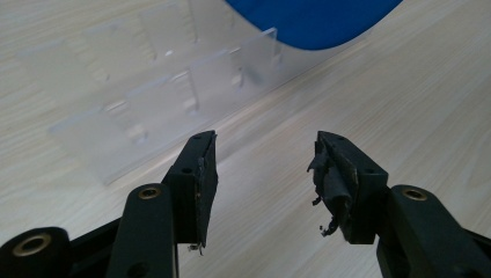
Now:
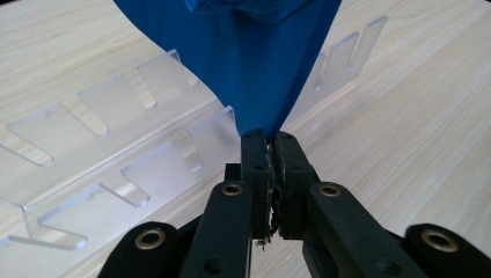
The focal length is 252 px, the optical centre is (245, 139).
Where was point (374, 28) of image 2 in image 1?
out of view
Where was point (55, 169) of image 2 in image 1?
[107, 88]
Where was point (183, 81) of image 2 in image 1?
[221, 22]
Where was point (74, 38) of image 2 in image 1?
out of view
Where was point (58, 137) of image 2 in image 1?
[117, 54]
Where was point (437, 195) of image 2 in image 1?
[439, 128]
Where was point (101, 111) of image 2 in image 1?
[153, 36]
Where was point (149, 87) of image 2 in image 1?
[194, 21]
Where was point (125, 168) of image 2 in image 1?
[191, 65]
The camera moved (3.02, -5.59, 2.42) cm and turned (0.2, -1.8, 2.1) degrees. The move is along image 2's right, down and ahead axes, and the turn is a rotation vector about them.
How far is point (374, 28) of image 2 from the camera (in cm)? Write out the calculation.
Same point in image 1: out of view, so can't triangulate
Estimated depth ≈ 19.5 cm
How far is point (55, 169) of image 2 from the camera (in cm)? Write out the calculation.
Same point in image 1: (107, 88)
Lens distortion: small
Corrected for the turn = (107, 88) rotated by (-0.2, 1.8, -2.1) degrees = (115, 95)
Shift in y = 95 − 169 = -74 px
Pixels from centre = 95 − 139 = -44 px
Depth = (focal length × move down − pixels from centre × move ahead) / shift = (252 × (-5.59) − (-44) × 2.42) / (-74) = (-1408.68 − (-106.48)) / (-74) = -1302.2 / (-74) = 17.6 cm
